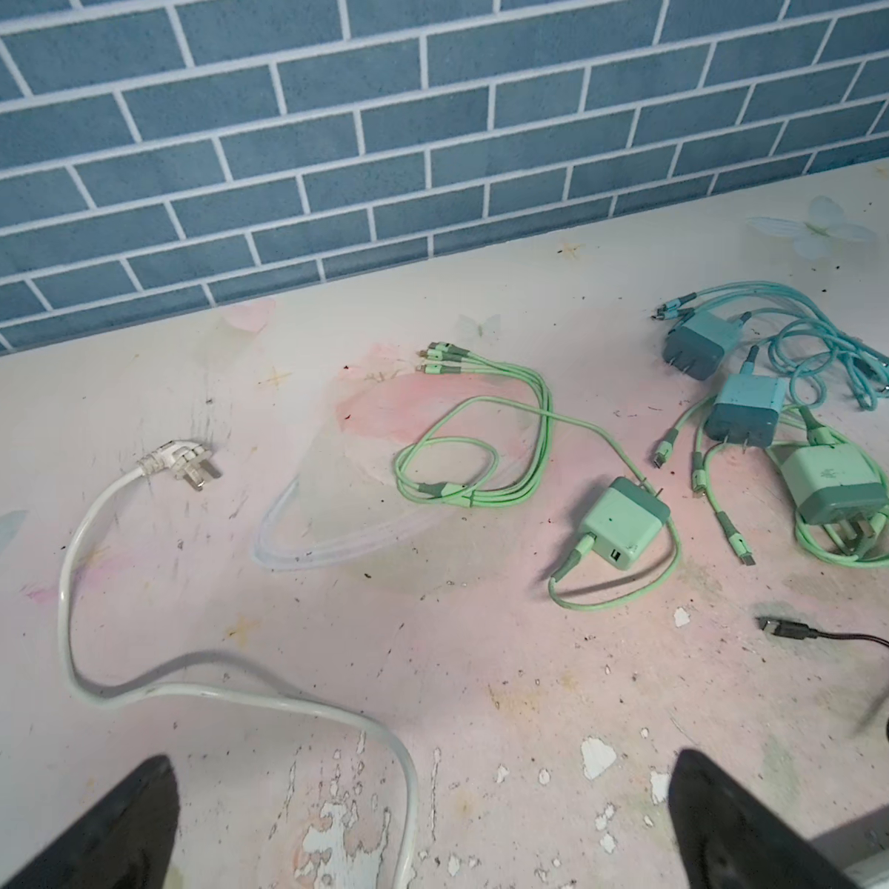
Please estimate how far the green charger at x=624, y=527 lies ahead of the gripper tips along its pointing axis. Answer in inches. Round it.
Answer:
Roughly 8 in.
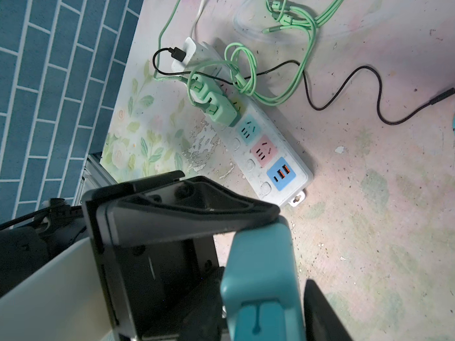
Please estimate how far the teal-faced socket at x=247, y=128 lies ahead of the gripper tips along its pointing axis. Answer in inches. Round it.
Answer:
Roughly 10 in.
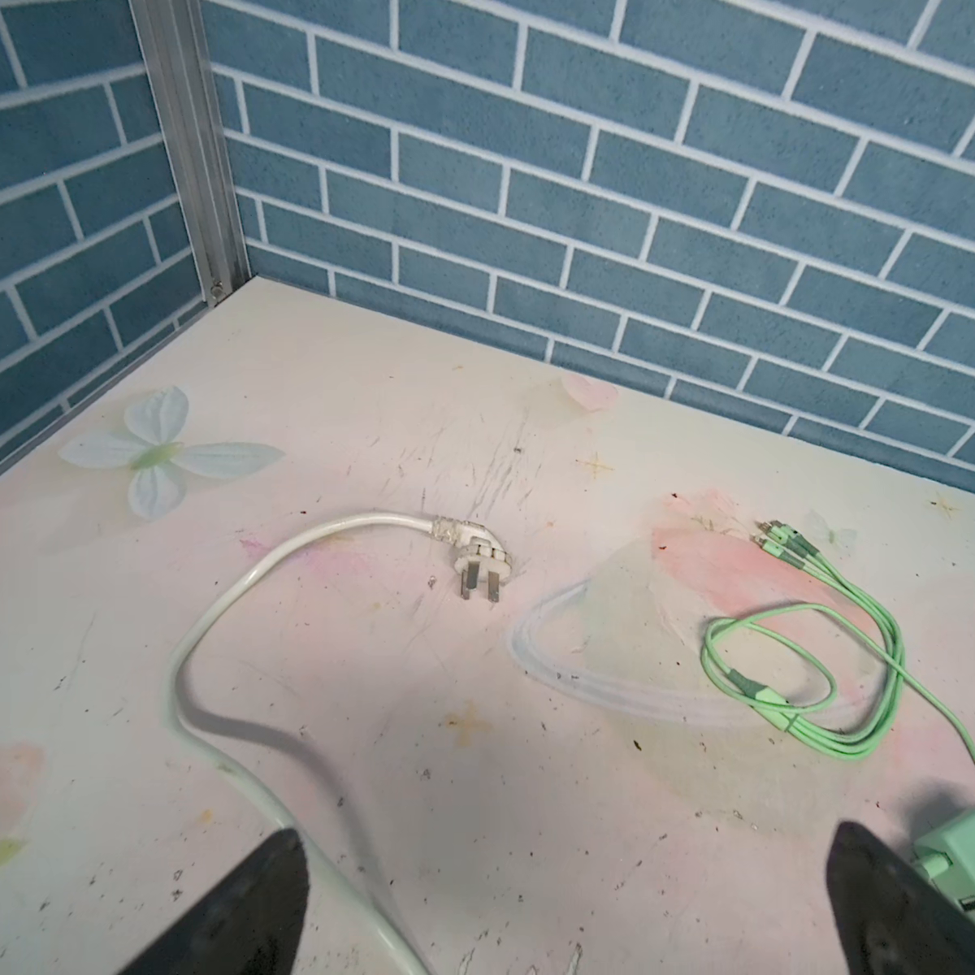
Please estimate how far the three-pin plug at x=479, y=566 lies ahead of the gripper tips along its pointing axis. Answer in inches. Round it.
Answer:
Roughly 9 in.
